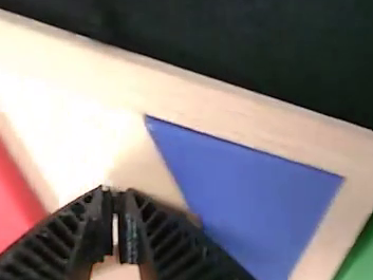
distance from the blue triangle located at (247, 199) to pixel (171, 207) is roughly 2 cm
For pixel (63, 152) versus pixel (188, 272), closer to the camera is pixel (188, 272).
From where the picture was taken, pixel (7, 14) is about 11 cm away.
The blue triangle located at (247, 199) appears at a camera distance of 12 cm.
